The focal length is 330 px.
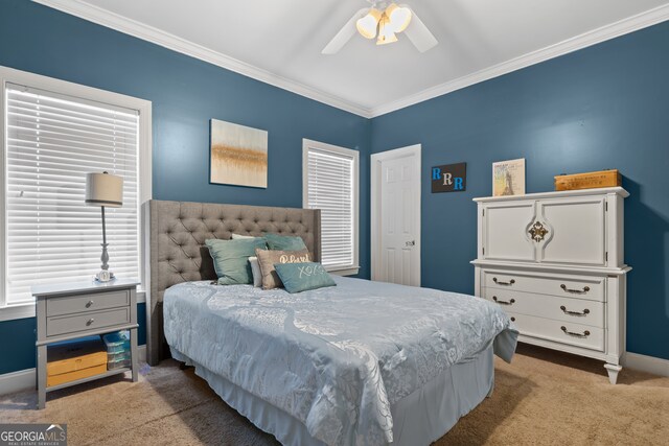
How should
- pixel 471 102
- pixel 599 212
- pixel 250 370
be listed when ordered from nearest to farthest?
pixel 250 370
pixel 599 212
pixel 471 102

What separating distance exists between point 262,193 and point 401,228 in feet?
6.30

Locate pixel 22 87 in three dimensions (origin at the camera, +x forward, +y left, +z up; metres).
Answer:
(2.35, 2.20, 0.96)

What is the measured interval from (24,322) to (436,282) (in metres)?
3.86

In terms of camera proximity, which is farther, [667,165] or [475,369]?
[667,165]

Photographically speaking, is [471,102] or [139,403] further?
[471,102]

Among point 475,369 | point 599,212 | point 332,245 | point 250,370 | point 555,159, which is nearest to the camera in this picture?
point 250,370

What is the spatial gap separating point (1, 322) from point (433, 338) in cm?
285

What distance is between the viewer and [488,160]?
3650 millimetres

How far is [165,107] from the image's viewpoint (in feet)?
9.80

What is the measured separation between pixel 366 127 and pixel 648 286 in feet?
11.7

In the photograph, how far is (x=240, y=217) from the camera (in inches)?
131

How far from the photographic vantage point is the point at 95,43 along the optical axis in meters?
2.62

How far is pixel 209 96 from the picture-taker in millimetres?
3262

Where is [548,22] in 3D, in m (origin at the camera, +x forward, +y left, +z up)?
(2.77, -1.78, 1.67)

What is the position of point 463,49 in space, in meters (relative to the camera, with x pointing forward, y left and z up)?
(3.19, -1.24, 1.66)

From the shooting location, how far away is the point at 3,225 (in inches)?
89.4

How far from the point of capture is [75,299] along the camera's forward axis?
7.23ft

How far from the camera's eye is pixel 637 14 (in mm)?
2686

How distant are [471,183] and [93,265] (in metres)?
3.75

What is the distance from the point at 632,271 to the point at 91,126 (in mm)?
4585

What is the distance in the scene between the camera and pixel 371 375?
122cm

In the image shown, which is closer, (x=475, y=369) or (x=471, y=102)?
(x=475, y=369)
